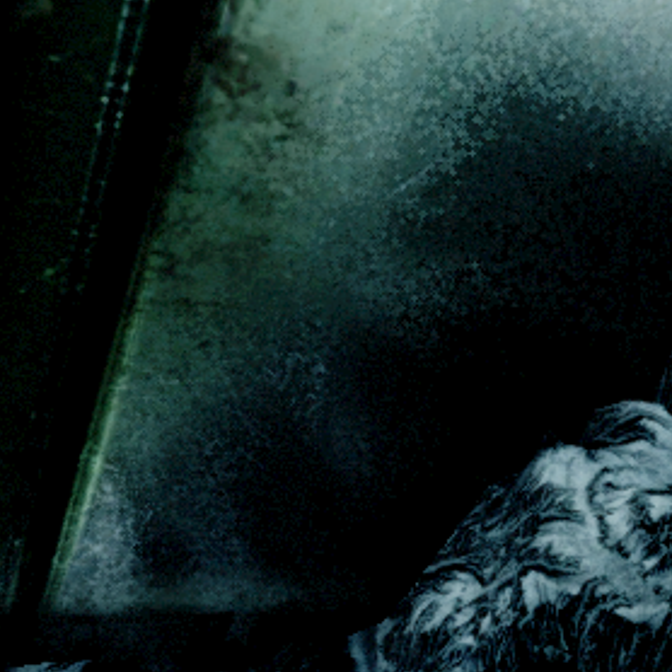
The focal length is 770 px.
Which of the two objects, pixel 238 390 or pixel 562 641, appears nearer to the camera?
pixel 562 641

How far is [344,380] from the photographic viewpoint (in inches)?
45.5

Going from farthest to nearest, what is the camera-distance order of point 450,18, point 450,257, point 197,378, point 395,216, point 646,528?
point 197,378
point 450,257
point 395,216
point 646,528
point 450,18

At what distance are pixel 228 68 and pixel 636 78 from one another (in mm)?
490

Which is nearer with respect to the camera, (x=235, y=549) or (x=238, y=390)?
(x=238, y=390)

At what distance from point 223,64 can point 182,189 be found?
0.54ft

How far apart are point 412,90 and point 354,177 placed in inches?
5.1

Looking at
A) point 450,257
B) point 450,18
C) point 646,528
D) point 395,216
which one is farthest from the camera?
point 450,257

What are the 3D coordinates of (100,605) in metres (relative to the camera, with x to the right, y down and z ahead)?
(-0.39, 0.43, 1.43)

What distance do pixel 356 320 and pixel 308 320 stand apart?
7cm

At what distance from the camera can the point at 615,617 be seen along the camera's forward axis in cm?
91

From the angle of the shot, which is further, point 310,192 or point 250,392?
point 250,392

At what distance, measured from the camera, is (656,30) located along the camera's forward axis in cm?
84

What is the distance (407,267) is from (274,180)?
231 millimetres

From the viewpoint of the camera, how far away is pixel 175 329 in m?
1.03

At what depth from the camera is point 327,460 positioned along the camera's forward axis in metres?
1.28

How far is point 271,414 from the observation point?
1.18 meters

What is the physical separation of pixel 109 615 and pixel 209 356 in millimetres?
615

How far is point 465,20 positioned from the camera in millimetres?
795

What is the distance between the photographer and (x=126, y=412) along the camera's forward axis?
112 centimetres

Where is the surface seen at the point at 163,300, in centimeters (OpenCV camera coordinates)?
(-21, -5, 100)

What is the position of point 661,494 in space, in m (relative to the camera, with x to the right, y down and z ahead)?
(0.37, 0.17, 0.90)

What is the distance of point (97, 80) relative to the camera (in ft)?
2.58
